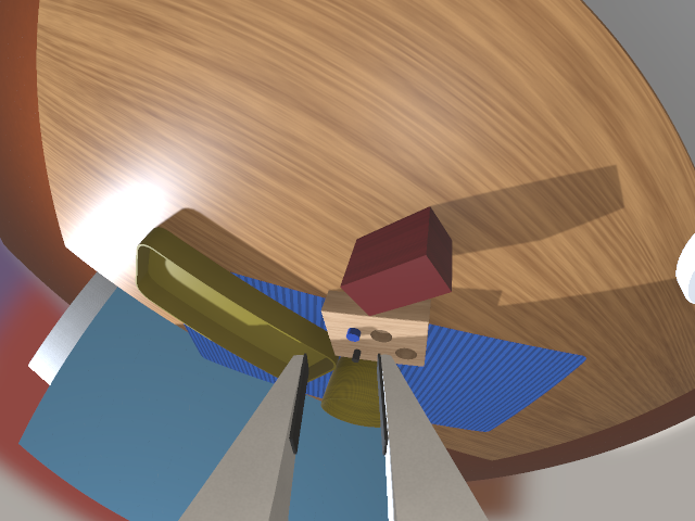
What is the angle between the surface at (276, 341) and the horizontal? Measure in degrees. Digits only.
0
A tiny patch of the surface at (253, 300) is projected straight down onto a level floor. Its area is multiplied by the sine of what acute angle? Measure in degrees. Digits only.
0
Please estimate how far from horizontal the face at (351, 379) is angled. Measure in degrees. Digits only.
87
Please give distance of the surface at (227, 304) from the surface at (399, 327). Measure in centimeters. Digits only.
20.0
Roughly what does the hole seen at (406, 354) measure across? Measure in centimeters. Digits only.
2.1
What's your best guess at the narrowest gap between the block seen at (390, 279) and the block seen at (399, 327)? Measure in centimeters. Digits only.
3.3
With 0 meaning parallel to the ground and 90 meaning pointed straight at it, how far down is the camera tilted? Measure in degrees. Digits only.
44
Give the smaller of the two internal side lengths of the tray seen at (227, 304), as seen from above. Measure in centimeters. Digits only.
11.5
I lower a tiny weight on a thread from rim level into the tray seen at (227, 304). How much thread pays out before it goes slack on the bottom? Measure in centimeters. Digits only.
2.5
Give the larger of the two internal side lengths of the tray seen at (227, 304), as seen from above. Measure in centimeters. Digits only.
24.2
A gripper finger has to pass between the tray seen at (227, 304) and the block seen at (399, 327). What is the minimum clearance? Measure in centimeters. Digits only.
0.5
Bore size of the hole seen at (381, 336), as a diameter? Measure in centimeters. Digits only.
2.0
